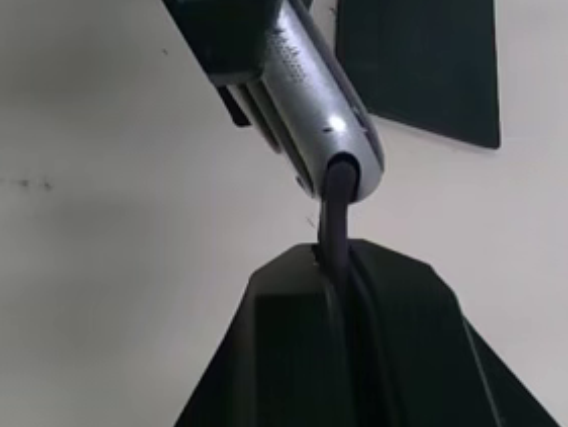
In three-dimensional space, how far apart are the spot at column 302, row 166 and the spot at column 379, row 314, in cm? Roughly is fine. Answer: around 3 cm
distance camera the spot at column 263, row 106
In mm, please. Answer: around 95 mm
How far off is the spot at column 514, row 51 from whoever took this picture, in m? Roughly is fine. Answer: around 0.24 m
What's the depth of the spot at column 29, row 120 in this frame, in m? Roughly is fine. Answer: around 0.16 m
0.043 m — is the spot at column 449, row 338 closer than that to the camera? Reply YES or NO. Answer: NO
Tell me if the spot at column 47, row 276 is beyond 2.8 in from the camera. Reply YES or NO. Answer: YES
